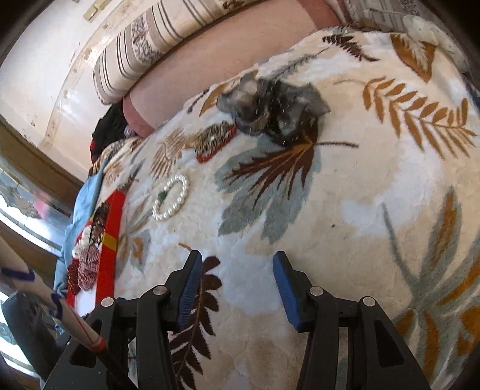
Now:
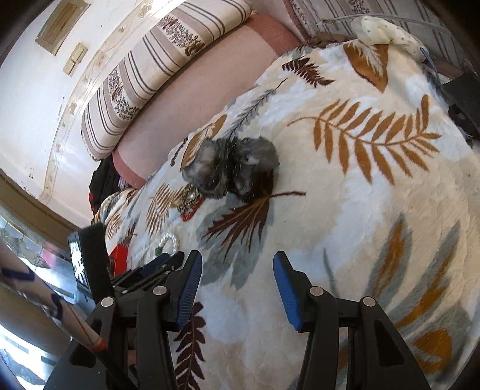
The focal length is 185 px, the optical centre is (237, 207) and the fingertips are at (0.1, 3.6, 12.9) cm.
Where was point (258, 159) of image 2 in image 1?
[309, 100]
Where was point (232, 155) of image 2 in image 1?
[276, 93]
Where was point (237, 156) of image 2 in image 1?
[280, 97]
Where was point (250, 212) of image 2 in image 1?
[288, 158]
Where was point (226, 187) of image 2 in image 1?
[267, 124]
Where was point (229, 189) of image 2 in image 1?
[266, 129]
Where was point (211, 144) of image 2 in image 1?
[252, 80]
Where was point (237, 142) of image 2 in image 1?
[281, 84]
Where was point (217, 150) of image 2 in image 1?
[259, 87]
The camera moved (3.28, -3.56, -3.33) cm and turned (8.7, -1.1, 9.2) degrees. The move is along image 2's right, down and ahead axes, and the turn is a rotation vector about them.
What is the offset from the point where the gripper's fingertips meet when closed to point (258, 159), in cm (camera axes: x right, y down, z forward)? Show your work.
Same point in image 1: (309, 100)
Lens distortion: too large to triangulate
Estimated depth ≈ 17.9 cm
Right of the camera ≈ 2.2 cm
Down from the camera ≈ -4.8 cm
Offset = (right, down, depth) - fingertips = (2.2, -4.8, 17.9) - (0.1, 3.6, 12.9) = (2.1, -8.4, 5.0) cm
Between the fingers? no
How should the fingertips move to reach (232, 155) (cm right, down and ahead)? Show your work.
Same point in image 1: (276, 93)
Lens distortion: too large to triangulate
Estimated depth ≈ 20.6 cm
Right of the camera ≈ -0.6 cm
Down from the camera ≈ -6.0 cm
Offset = (right, down, depth) - fingertips = (-0.6, -6.0, 20.6) - (0.1, 3.6, 12.9) = (-0.7, -9.6, 7.7) cm
Between the fingers? no
